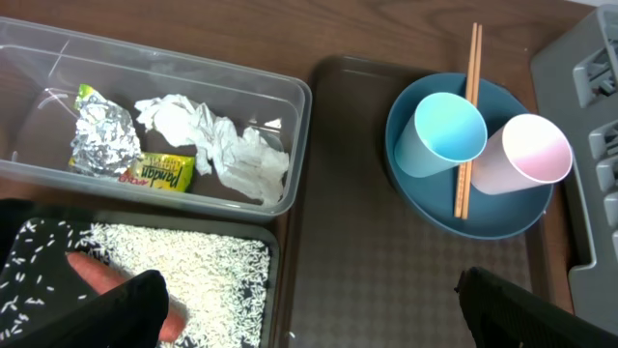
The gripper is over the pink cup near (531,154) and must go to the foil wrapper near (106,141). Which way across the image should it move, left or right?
left

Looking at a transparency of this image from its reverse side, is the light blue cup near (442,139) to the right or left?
left

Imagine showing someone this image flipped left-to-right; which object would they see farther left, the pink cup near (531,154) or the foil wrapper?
the pink cup

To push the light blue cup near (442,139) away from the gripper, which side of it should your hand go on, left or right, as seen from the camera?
left

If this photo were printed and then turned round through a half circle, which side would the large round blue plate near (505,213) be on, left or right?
left

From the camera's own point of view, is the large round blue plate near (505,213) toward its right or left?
right

